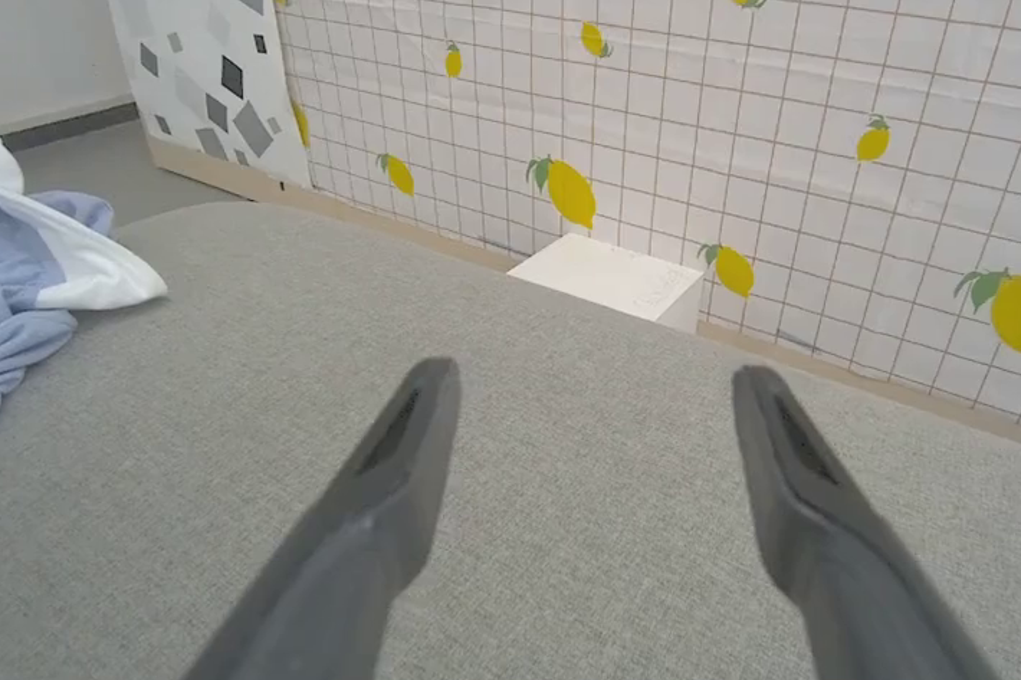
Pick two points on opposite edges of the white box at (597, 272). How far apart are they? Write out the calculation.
Actual size ~ 23.7 cm
Endpoints: (535, 254), (699, 303)
Size in the image = sqrt((699 - 535)**2 + (303 - 254)**2) = 171 px
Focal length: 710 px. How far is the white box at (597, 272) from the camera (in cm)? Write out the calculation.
Depth = focal length * actual size / size in the image = 710 * 23.7 / 171 = 98.4 cm
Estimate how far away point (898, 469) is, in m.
0.327
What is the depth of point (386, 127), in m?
1.171
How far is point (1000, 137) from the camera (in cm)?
71.2
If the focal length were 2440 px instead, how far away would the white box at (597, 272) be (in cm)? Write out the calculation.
Depth = focal length * actual size / size in the image = 2440 * 23.7 / 171 = 338.2 cm
